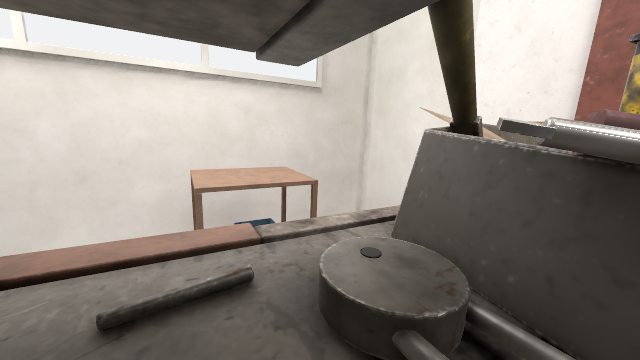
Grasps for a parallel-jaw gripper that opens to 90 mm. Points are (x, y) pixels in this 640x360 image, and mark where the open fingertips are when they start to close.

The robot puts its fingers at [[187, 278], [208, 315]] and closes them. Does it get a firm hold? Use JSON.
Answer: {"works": true}

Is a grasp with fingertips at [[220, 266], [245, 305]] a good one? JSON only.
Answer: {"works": true}

